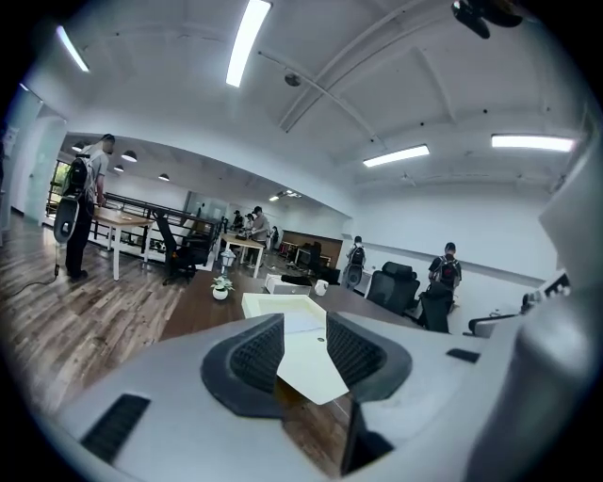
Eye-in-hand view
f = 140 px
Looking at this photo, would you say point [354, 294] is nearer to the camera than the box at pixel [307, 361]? nope
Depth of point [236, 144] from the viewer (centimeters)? 229.5 cm
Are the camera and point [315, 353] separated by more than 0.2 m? yep
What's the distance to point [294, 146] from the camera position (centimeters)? 289.8 cm
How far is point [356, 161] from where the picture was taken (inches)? 120.6 in
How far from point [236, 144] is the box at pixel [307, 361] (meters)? 3.262 m
